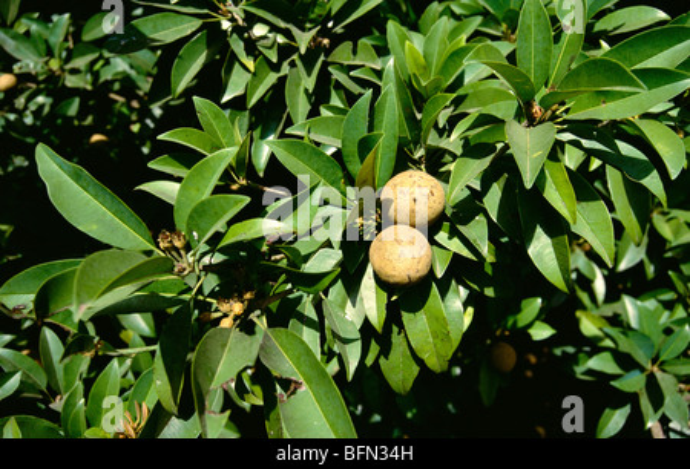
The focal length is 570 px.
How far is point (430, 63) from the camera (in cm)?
56.4
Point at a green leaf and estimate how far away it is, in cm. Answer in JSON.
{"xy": [91, 204], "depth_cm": 45.6}
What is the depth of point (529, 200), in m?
0.49
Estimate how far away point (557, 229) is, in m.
0.49
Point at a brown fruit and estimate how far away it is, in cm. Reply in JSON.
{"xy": [400, 256], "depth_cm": 46.0}
